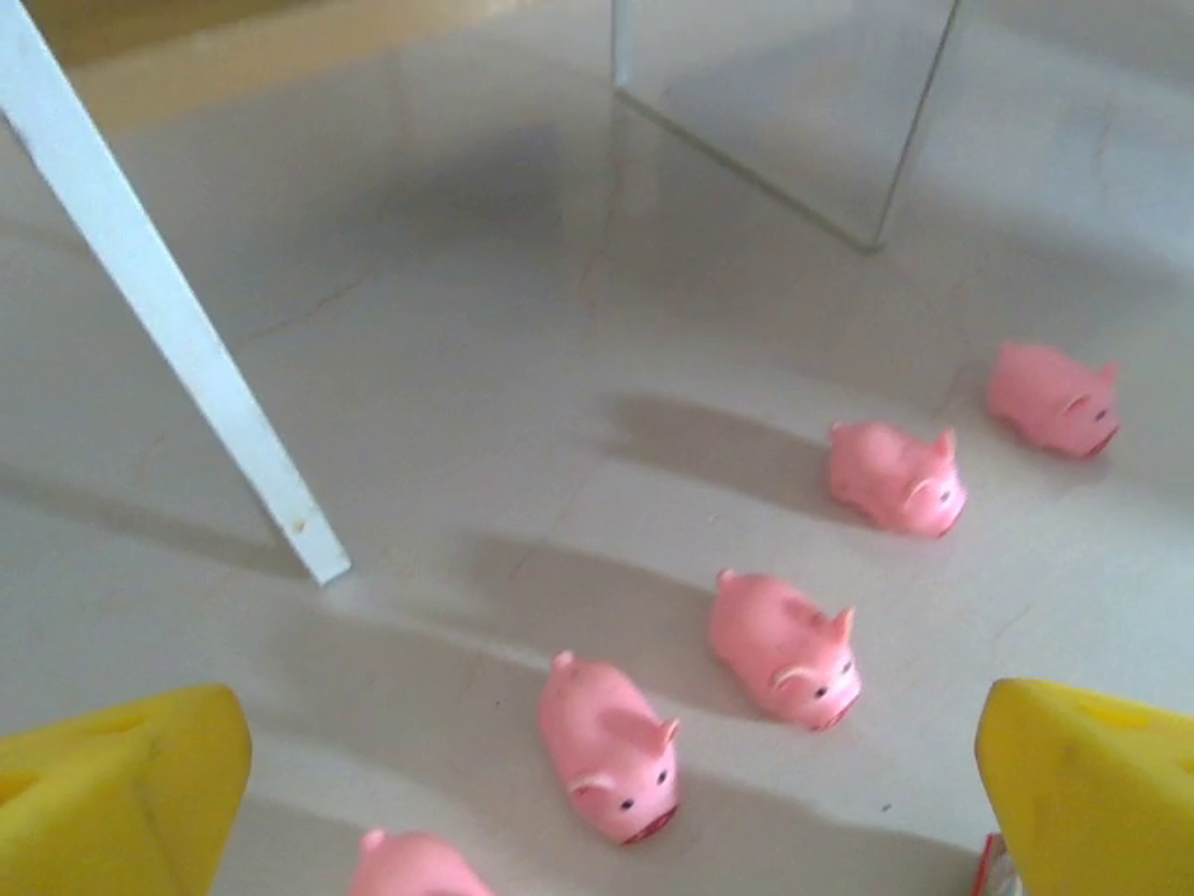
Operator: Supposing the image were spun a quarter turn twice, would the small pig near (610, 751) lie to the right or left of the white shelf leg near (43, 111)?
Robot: Left
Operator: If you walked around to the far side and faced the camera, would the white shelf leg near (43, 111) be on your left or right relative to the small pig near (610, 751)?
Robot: Right
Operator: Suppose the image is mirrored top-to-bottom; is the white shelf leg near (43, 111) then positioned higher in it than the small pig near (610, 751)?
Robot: No
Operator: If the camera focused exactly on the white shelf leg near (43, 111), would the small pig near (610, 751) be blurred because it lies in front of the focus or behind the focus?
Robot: Behind the focus
